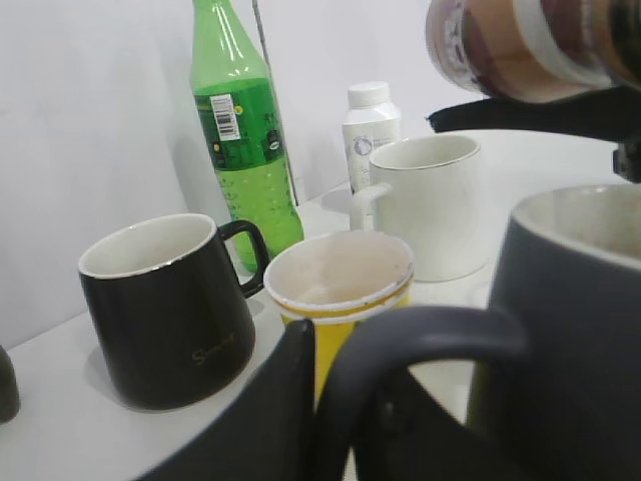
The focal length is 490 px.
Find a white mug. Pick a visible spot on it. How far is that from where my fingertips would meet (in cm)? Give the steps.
Where the fingertips would meet: at (330, 353), depth ≈ 12.0 cm
White mug: at (426, 192), depth ≈ 33.9 cm
Ahead = object depth − fingertip depth = 33.9 − 12.0 = 21.9 cm
Right of the fingertips ≈ 7.0 cm
Down from the fingertips ≈ -5.3 cm
Straight-line distance = √(ahead² + right² + down²) = √(21.9² + 7.0² + (-5.3)²) = 23.6 cm
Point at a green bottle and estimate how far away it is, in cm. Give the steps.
Location: (230, 74)
Opposite edges: (205, 135), (279, 116)
Span in pixels = √((279 − 205)² + (135 − 116)²) = 76 px
True span ≈ 5.9 cm
Distance from the camera = focal length × true span ÷ span in pixels = 490 × 5.9 ÷ 76 = 38.0 cm
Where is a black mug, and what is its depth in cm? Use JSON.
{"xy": [165, 296], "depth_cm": 26.2}
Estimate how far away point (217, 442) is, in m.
0.070
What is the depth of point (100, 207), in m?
0.416
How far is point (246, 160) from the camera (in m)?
0.380
